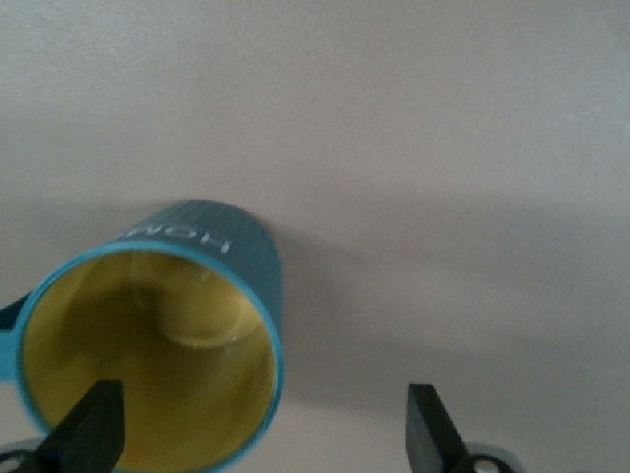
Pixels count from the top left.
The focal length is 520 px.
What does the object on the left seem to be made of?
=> Glazed ceramic, by the look of it.
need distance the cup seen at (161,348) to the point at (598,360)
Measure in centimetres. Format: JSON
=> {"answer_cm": 21.6}
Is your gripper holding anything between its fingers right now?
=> No, the gripper's fingers are open with nothing held between them.
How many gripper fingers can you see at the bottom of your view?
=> There are two gripper fingers in view.
